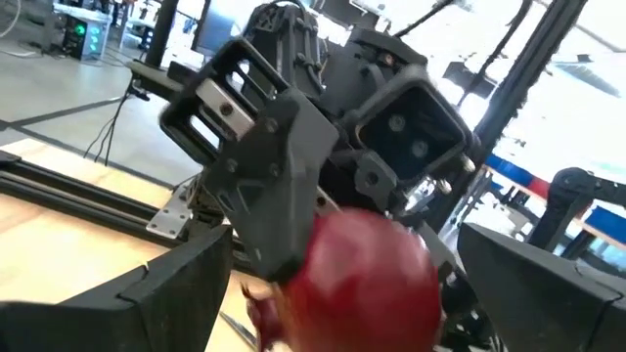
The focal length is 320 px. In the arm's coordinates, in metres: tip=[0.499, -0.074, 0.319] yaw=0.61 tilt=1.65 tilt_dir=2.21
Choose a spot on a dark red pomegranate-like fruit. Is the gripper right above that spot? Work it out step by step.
Dark red pomegranate-like fruit: pixel (357, 304)
Spot straight below the gripper: below the picture
Offset right in the picture ≈ -0.001 m
Offset up in the picture ≈ -0.040 m (as if seen from straight overhead; perspective puts the point's pixel above the landing spot)
Picture right, in the arm's axes = (cos(yaw), sin(yaw)) = (cos(0.61), sin(0.61)) = (0.820, 0.573)
Picture up, in the arm's axes = (-sin(yaw), cos(yaw)) = (-0.573, 0.820)
Move = offset right * picture right + offset up * picture up = -0.001 * (0.820, 0.573) + (-0.040) * (-0.573, 0.820) = (0.022, -0.033) m
New position = tip + move = (0.499, -0.074) + (0.022, -0.033) = (0.521, -0.107) m
Distance to move = sqrt(0.022^2 + (-0.033)^2) = 0.040 m
Lined up (within 0.02 m)? 0.040 >= 0.02, so no
